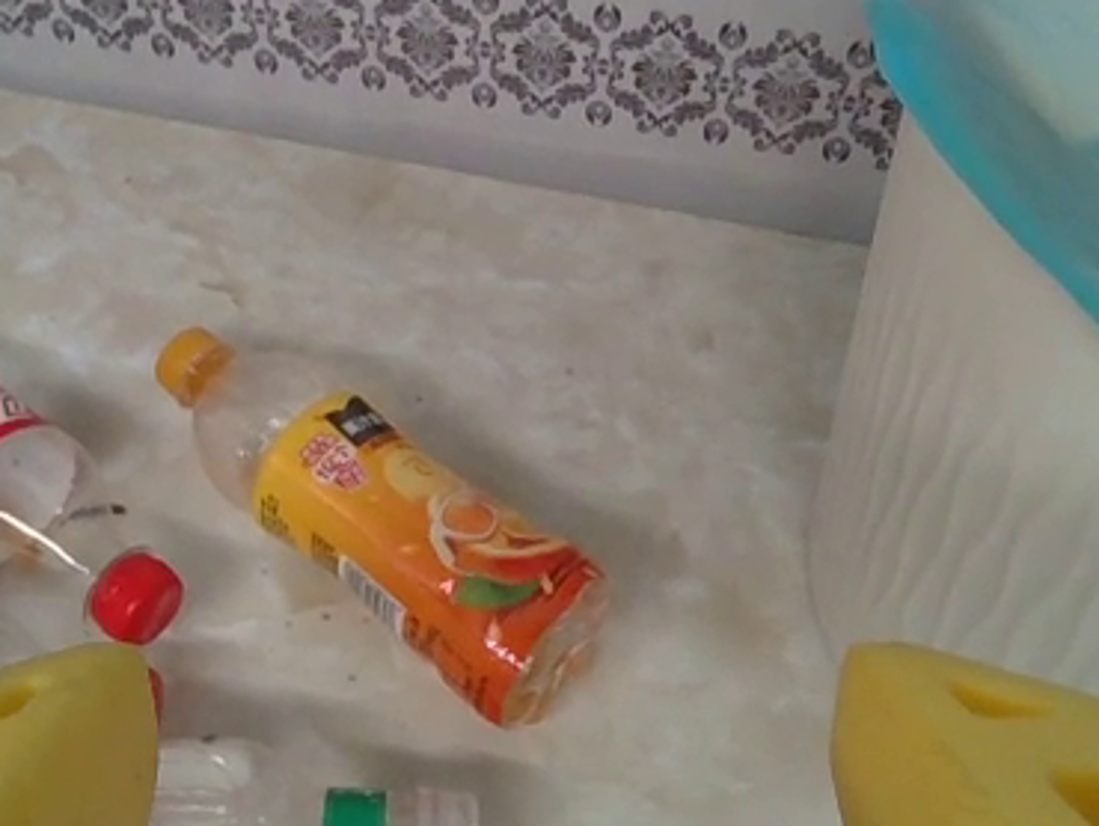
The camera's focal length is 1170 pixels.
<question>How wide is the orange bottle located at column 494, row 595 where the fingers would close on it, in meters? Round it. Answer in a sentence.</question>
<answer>I'd estimate 0.05 m.</answer>
